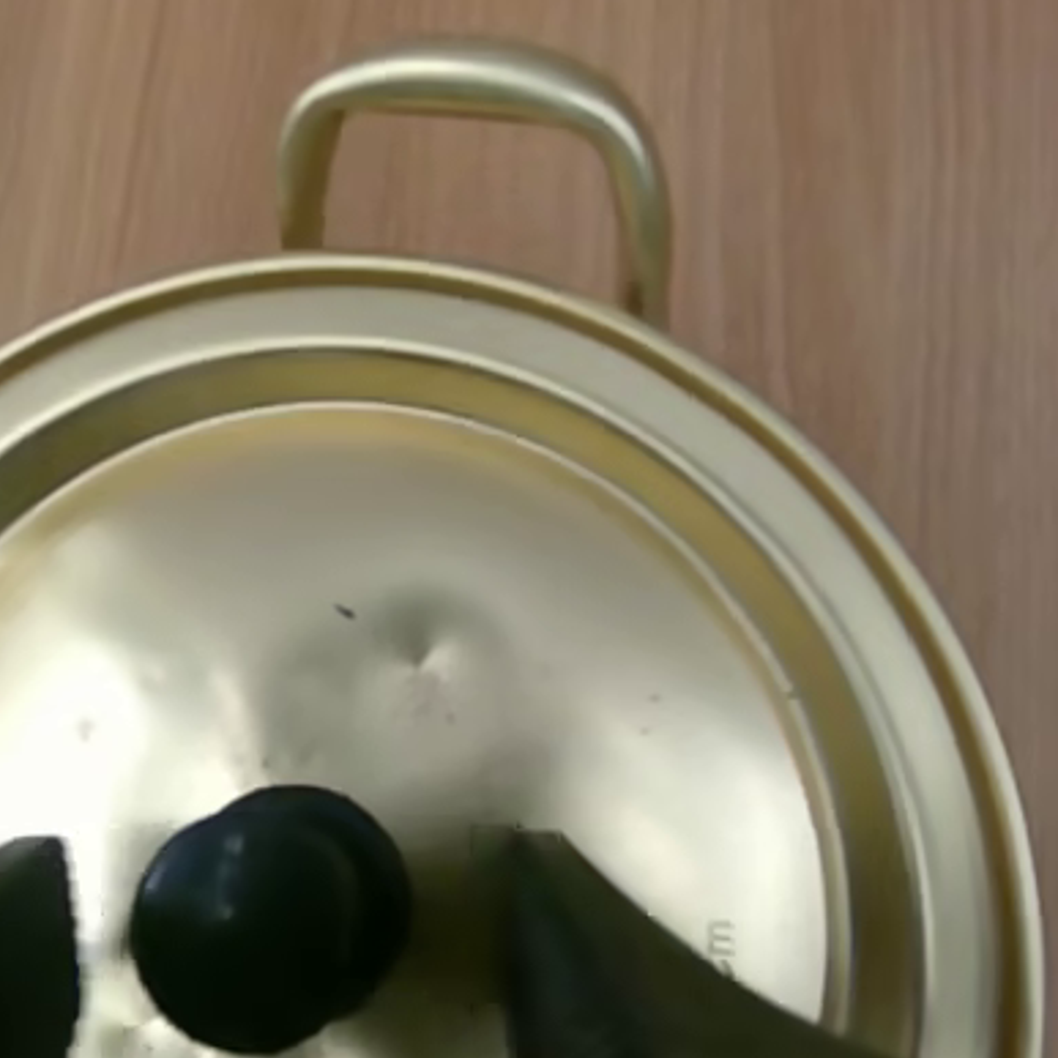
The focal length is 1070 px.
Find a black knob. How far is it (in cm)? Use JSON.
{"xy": [272, 909], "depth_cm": 10.9}
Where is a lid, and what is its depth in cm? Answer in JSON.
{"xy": [419, 539], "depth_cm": 13.4}
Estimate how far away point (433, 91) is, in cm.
12.3
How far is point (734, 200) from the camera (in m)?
0.211
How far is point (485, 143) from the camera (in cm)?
21.9
